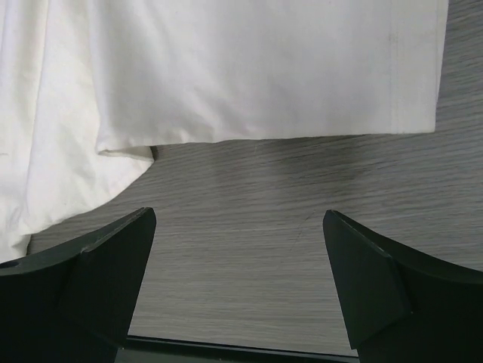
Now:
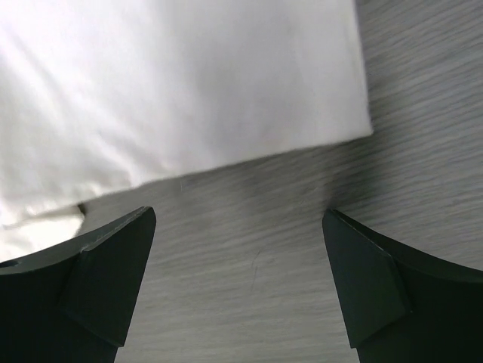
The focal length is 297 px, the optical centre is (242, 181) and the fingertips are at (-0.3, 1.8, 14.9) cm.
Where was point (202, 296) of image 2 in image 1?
[243, 252]
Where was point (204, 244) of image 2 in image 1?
[259, 204]
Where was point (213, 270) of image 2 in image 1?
[261, 228]
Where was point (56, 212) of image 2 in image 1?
[137, 151]
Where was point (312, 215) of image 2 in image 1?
[362, 192]
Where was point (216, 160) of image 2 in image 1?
[296, 133]
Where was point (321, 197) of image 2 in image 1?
[373, 178]
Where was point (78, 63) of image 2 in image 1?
[196, 28]
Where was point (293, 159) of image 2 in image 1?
[360, 142]
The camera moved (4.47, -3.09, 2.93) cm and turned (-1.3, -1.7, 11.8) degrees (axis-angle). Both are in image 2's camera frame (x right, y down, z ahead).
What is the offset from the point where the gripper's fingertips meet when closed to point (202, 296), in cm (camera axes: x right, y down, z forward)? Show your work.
Match in image 1: (243, 252)
Lens distortion: small
Without the rotation = (243, 252) rotated by (1.3, 1.7, -11.8) degrees = (265, 242)
Disparity in x = 265 - 202 = 63 px
Pixels from centre = 265 - 242 = 23 px
Depth = (focal length * move right - pixels from centre * move ahead) / disparity = (297 * 4.47 - 23 * 2.93) / 63 = (1327.59 - 67.39) / 63 = 1260.2 / 63 = 20.0 cm
Right of the camera = (x - centre x) * depth / focal length = (202 - 242) * 20.0 / 297 = -2.7 cm
Down from the camera = (y - centre y) * depth / focal length = (296 - 181) * 20.0 / 297 = 7.7 cm
From the fingertips = (right, down, depth) - fingertips = (-2.7, 7.7, 20.0) - (-0.3, 1.8, 14.9) = (-2.4, 5.9, 5.1) cm
If I closed now, would that point be between the fingertips? no
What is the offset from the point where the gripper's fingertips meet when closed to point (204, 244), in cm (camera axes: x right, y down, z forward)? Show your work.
Match in image 1: (259, 204)
Lens distortion: small
Without the rotation = (259, 204) rotated by (1.3, 1.7, -11.8) degrees = (271, 192)
Disparity in x = 271 - 204 = 67 px
Pixels from centre = 271 - 242 = 29 px
Depth = (focal length * move right - pixels from centre * move ahead) / disparity = (297 * 4.47 - 29 * 2.93) / 67 = (1327.59 - 84.97) / 67 = 1242.62 / 67 = 18.5 cm
Right of the camera = (x - centre x) * depth / focal length = (204 - 242) * 18.5 / 297 = -2.4 cm
Down from the camera = (y - centre y) * depth / focal length = (244 - 181) * 18.5 / 297 = 3.9 cm
From the fingertips = (right, down, depth) - fingertips = (-2.4, 3.9, 18.5) - (-0.3, 1.8, 14.9) = (-2.1, 2.1, 3.6) cm
If I closed now, would that point be between the fingertips? no
